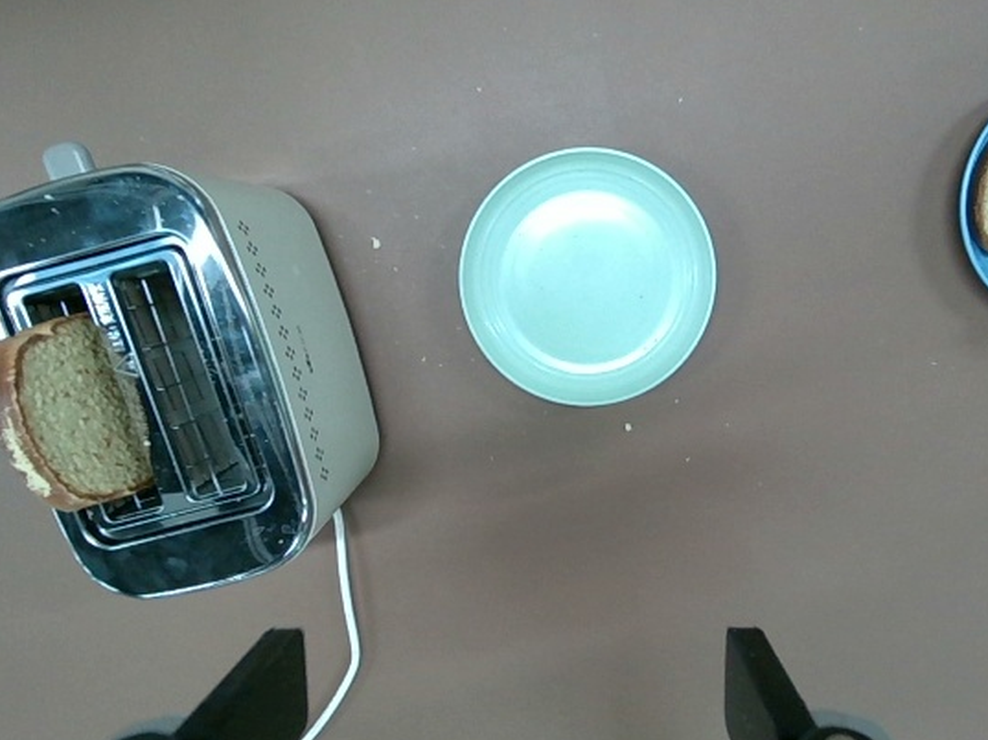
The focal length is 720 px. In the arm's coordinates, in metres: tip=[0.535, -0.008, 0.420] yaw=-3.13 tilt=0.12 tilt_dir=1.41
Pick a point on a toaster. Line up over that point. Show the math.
Toaster: at (203, 275)
Going straight down, the gripper lands at: (560, 346)
Gap right in the picture ≈ -0.193 m
Gap up in the picture ≈ 0.073 m
Picture right, in the arm's axes = (cos(yaw), sin(yaw)) = (cos(-3.13), sin(-3.13)) = (-1.000, -0.012)
Picture up, in the arm's axes = (-sin(yaw), cos(yaw)) = (0.012, -1.000)
Move = gap right * picture right + gap up * picture up = -0.193 * (-1.000, -0.012) + 0.073 * (0.012, -1.000) = (0.194, -0.071) m
New position = tip + move = (0.535, -0.008) + (0.194, -0.071) = (0.729, -0.079) m
Distance to move = sqrt(0.194^2 + (-0.071)^2) = 0.207 m
Lined up before moving (within 0.02 m)? 0.207 >= 0.02, so no
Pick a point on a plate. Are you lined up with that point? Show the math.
Plate: at (587, 264)
Going straight down, the gripper lands at: (560, 346)
Gap right in the picture ≈ 0.023 m
Gap up in the picture ≈ 0.065 m
Picture right, in the arm's axes = (cos(yaw), sin(yaw)) = (cos(-3.13), sin(-3.13)) = (-1.000, -0.012)
Picture up, in the arm's axes = (-sin(yaw), cos(yaw)) = (0.012, -1.000)
Move = gap right * picture right + gap up * picture up = 0.023 * (-1.000, -0.012) + 0.065 * (0.012, -1.000) = (-0.022, -0.065) m
New position = tip + move = (0.535, -0.008) + (-0.022, -0.065) = (0.513, -0.073) m
Distance to move = sqrt((-0.022)^2 + (-0.065)^2) = 0.069 m
Lined up (within 0.02 m)? 0.069 >= 0.02, so no
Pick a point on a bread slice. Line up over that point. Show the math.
Bread slice: at (68, 416)
Going straight down, the gripper lands at: (560, 346)
Gap right in the picture ≈ -0.264 m
Gap up in the picture ≈ 0.000 m
Picture right, in the arm's axes = (cos(yaw), sin(yaw)) = (cos(-3.13), sin(-3.13)) = (-1.000, -0.012)
Picture up, in the arm's axes = (-sin(yaw), cos(yaw)) = (0.012, -1.000)
Move = gap right * picture right + gap up * picture up = -0.264 * (-1.000, -0.012) + 0.000 * (0.012, -1.000) = (0.264, 0.003) m
New position = tip + move = (0.535, -0.008) + (0.264, 0.003) = (0.799, -0.005) m
Distance to move = sqrt(0.264^2 + 0.003^2) = 0.264 m
Lined up before moving (within 0.02 m)? 0.264 >= 0.02, so no
